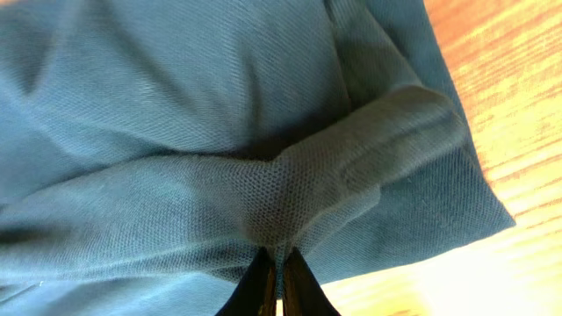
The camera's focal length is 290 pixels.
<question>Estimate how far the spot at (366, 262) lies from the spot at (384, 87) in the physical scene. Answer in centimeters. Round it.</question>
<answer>8 centimeters</answer>
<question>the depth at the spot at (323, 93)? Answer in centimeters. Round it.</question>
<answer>11 centimeters</answer>
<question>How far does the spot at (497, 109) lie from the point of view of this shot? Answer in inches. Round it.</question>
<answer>5 inches</answer>
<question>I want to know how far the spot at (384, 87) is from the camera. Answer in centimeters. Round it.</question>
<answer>11 centimeters</answer>
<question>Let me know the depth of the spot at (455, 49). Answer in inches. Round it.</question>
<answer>4 inches</answer>
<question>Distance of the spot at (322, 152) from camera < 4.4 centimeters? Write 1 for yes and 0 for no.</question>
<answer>0</answer>
